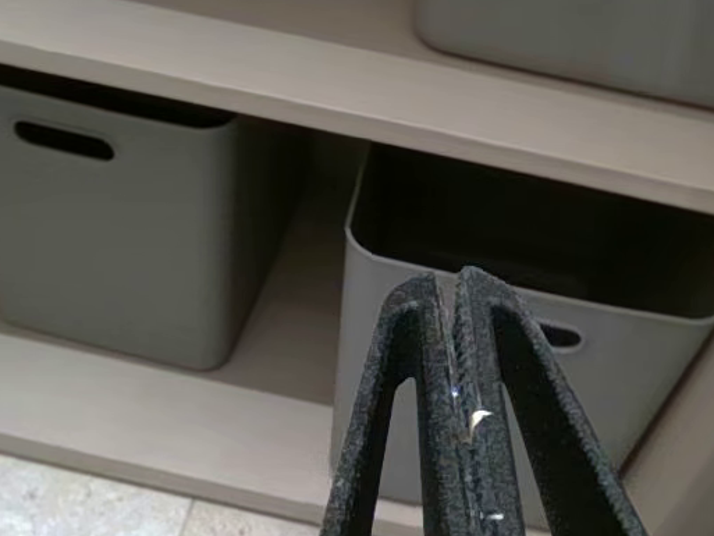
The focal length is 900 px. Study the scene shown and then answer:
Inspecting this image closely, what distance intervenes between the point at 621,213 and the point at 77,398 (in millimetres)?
555

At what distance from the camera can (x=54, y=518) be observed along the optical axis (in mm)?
805

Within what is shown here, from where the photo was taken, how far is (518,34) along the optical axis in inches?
21.41

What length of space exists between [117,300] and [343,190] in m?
0.327

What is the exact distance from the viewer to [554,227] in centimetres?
88.4

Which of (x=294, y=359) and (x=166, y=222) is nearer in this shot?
(x=166, y=222)

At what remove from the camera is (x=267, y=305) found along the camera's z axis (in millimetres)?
958

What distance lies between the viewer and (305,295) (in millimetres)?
970

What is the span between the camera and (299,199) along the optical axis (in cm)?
104.3

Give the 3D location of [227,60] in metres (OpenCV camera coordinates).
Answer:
(-0.079, -0.124, 0.551)

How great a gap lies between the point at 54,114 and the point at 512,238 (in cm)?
44.0

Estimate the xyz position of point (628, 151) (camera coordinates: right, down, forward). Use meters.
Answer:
(0.162, -0.069, 0.537)

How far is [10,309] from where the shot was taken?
0.885 metres

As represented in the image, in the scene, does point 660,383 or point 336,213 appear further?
point 336,213

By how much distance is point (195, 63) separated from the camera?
0.545 meters

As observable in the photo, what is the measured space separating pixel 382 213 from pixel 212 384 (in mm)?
249

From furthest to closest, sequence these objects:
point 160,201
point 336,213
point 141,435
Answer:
point 336,213
point 141,435
point 160,201

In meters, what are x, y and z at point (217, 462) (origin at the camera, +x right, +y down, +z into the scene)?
(-0.132, 0.184, 0.831)

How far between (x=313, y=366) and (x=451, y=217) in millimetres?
206

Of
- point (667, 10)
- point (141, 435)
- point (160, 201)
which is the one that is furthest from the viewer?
point (141, 435)

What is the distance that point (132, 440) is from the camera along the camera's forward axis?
83.8 cm

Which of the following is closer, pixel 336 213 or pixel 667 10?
pixel 667 10

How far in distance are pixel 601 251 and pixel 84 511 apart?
1.816 feet
